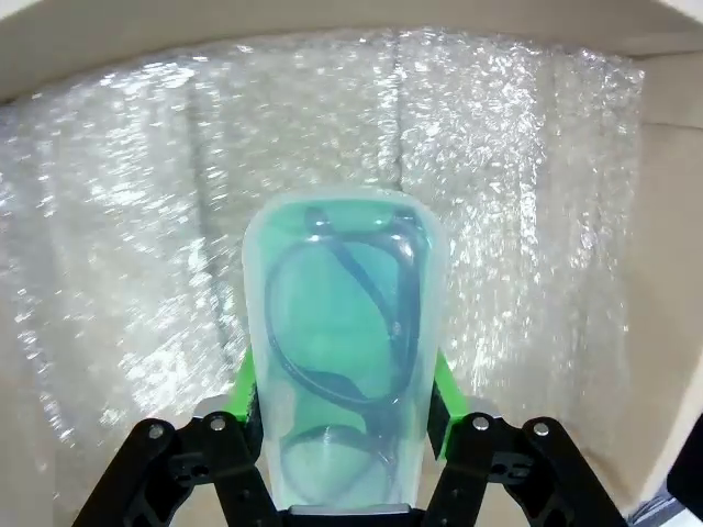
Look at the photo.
(1) When you look at this photo, can you tell me which of the two, the mint-green pack at x=343, y=342 or point x=517, y=30, is positioned farther away from the camera that took it?
Solution: point x=517, y=30
(2) What is the true 3D distance from the mint-green pack at x=343, y=342 to point x=517, y=30?
Solution: roughly 15.2 centimetres
(3) Estimate how far from the lens point x=458, y=158 is.
Solution: roughly 17.6 centimetres
(4) Given 30 centimetres, is point x=231, y=296 nearer the camera than that? Reply YES or NO.
Solution: YES
(5) Point x=597, y=314 or point x=571, y=33: which one is farther away from the camera?
Solution: point x=597, y=314
(6) Relative to the camera, is point x=452, y=483 nearer than point x=208, y=118? Reply YES or NO.
Solution: YES
(7) Estimate the real-world distance between point x=452, y=483 and point x=208, y=118.
Solution: roughly 16.5 centimetres
